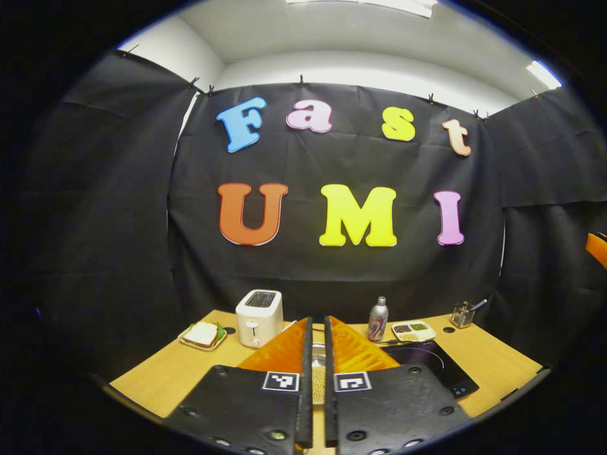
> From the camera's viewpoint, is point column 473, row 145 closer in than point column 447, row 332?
no
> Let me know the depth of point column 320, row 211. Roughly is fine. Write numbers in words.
eighty-six centimetres
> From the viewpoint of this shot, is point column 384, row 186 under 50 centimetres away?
no
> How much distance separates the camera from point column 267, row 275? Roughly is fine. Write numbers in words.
eighty-four centimetres
